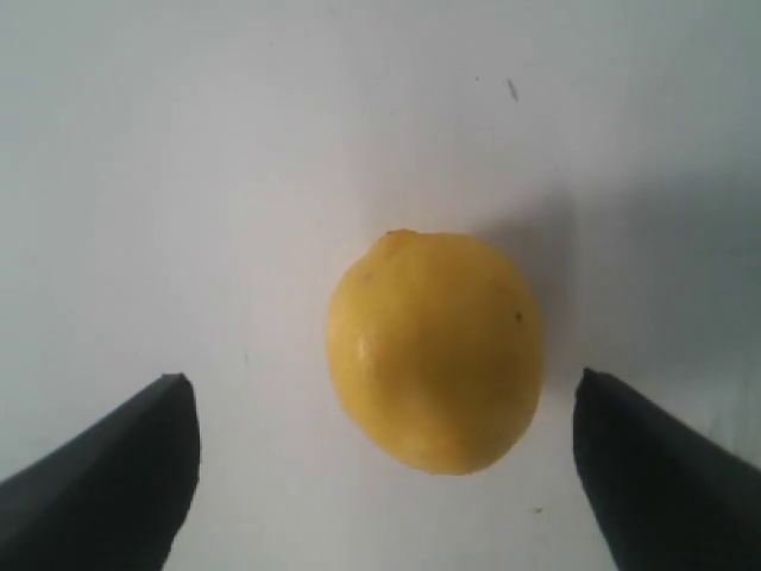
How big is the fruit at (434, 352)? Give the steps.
Actual span ≈ 5.9 cm
Edge pixels: (428, 471), (442, 233)
Span in the image = sqrt((442 - 428)^2 + (471 - 233)^2) = 238 px
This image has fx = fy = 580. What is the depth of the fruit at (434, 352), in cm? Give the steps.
Distance from the camera = focal length * actual span / span in the image = 580 * 5.9 / 238 = 14.4 cm
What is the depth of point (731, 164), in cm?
16.9
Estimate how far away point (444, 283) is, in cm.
13.7
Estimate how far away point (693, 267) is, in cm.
17.6
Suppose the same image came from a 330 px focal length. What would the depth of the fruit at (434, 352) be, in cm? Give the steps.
Distance from the camera = focal length * actual span / span in the image = 330 * 5.9 / 238 = 8.2 cm
